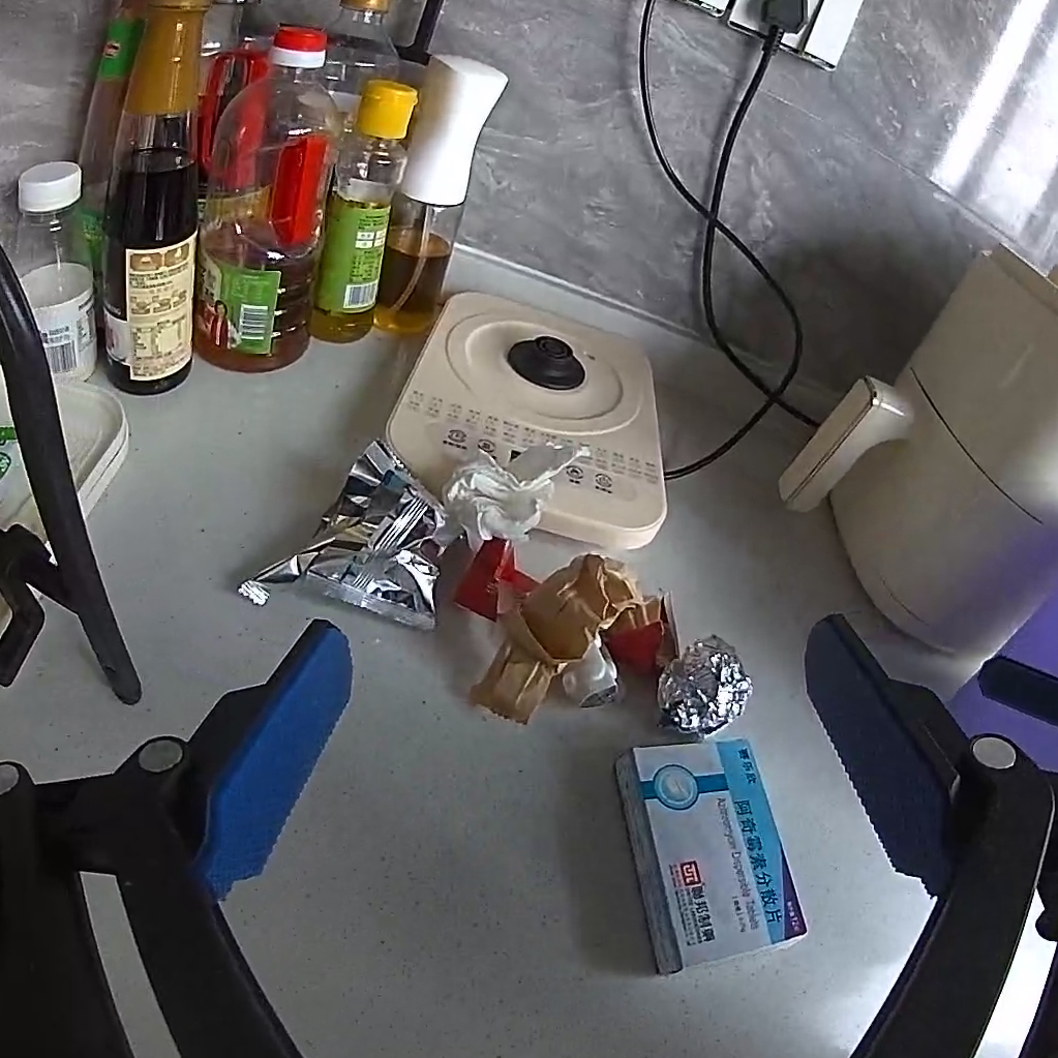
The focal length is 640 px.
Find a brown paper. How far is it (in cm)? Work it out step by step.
Position in the image: (577, 601)
Opposite edges: (520, 607), (576, 660)
Apparent size = sqrt((576 - 520)^2 + (660 - 607)^2) = 77 px
Actual size ≈ 3.3 cm
Depth = focal length * actual size / apparent size = 640 * 3.3 / 77 = 27.4 cm
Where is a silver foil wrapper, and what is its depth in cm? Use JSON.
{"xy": [376, 549], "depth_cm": 26.4}
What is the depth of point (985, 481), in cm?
32.8
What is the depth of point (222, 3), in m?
0.283
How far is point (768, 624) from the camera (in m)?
0.364
